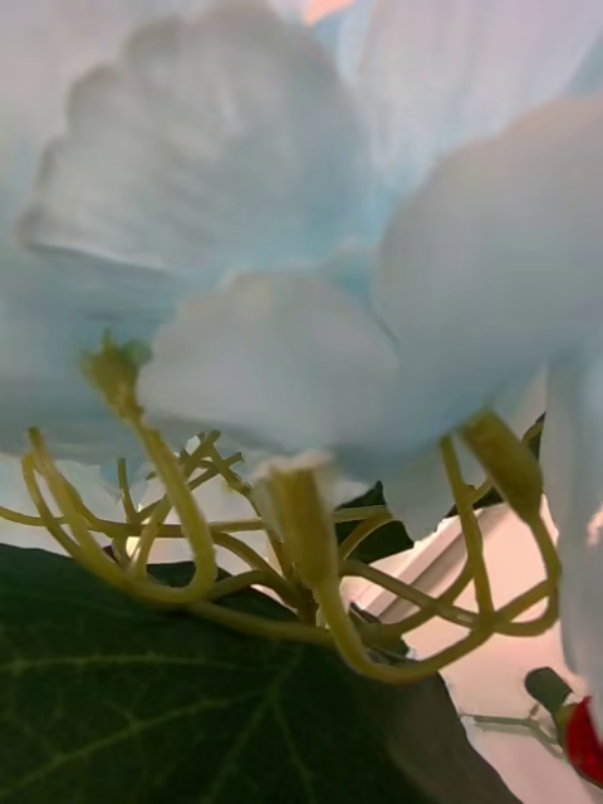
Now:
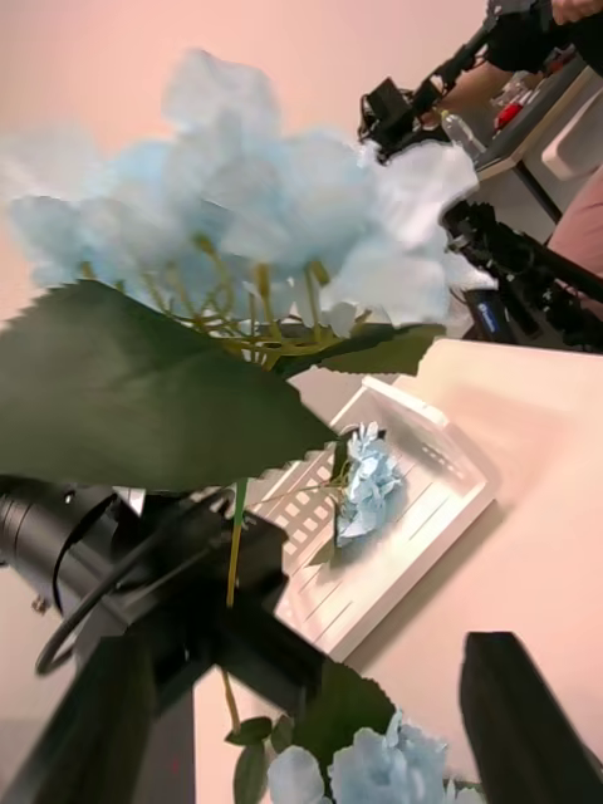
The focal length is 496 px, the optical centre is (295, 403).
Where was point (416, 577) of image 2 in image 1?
[434, 554]
